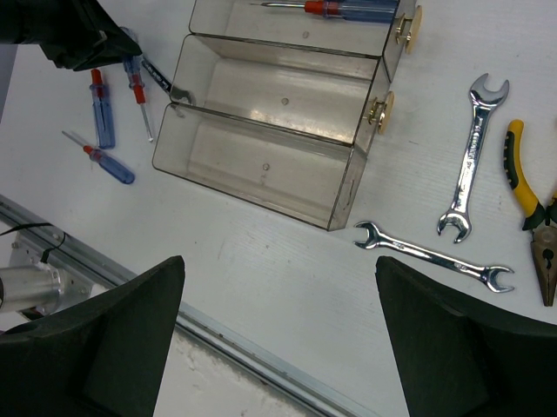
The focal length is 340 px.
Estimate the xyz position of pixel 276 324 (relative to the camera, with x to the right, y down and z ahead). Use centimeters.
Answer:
(-0.7, 12.9, 38.9)

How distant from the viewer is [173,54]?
46.1 cm

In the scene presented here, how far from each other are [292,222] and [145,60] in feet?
1.04

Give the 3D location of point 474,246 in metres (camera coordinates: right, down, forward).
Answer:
(0.176, 0.033, 0.312)

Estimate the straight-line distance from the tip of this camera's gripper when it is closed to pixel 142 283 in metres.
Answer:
0.06

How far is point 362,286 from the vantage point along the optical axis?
35.1 centimetres

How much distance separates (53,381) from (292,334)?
33.8cm

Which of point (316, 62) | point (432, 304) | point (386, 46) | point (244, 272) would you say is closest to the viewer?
point (432, 304)

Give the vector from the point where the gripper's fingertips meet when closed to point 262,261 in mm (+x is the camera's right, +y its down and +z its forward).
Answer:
(-22, 35, 249)

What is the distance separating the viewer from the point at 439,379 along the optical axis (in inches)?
3.53

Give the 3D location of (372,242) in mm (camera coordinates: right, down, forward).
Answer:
(92, 32, 348)

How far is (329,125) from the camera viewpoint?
1.214ft

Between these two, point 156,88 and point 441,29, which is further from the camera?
point 156,88

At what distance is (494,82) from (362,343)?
0.28m

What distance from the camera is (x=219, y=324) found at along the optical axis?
16.50 inches

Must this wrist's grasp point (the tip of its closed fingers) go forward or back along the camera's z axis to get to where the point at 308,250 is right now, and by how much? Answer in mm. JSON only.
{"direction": "forward", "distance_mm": 227}

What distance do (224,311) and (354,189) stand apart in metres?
0.21

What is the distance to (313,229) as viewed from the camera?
0.38 meters

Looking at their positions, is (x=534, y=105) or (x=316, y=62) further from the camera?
(x=316, y=62)

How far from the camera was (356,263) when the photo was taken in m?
0.35

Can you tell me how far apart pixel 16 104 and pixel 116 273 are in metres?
0.38

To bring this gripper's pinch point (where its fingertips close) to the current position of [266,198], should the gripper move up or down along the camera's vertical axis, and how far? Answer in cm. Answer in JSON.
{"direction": "up", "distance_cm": 3.8}

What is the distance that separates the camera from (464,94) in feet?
1.05

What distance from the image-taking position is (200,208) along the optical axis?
435mm

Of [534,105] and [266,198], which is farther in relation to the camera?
[266,198]

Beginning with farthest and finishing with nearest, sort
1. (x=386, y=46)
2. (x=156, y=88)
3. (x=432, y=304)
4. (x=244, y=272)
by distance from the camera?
(x=156, y=88), (x=244, y=272), (x=386, y=46), (x=432, y=304)
